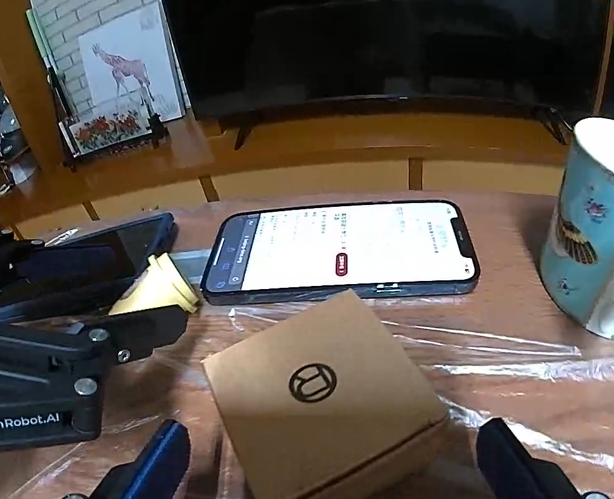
**From this vantage point, how far off is pixel (494, 481), in centimeters? Answer in JSON.**
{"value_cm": 8.3}

**Tell me the distance from the camera to pixel (514, 209). [centimeters] Answer in JSON.**
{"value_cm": 22.3}

**Which is further into the scene, pixel (560, 419) or pixel (490, 119)? Answer in JSON.**
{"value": "pixel (490, 119)"}

